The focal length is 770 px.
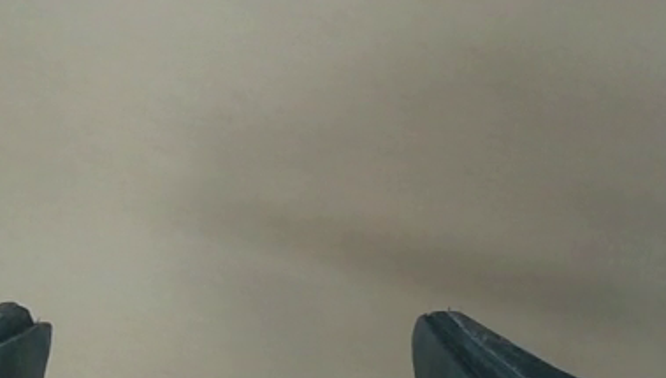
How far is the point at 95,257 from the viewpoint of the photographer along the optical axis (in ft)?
0.790

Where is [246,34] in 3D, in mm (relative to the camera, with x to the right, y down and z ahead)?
(-26, -46, 231)

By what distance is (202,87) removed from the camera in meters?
0.234

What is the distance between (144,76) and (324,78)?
0.183 ft

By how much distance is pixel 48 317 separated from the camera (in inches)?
9.46

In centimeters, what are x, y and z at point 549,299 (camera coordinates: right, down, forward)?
(6.4, 3.3, 23.5)

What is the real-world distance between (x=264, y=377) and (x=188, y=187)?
0.066 metres

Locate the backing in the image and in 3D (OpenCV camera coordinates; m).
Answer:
(290, 108), at (-0.013, -0.024, 0.233)

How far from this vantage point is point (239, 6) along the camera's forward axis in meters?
0.230

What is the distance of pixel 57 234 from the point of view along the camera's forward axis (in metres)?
0.240

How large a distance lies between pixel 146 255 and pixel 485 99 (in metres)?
0.114

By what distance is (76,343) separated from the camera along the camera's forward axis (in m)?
0.240

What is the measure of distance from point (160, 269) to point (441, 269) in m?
0.088

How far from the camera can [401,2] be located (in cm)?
22.6

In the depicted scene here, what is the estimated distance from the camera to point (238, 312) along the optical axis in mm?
242
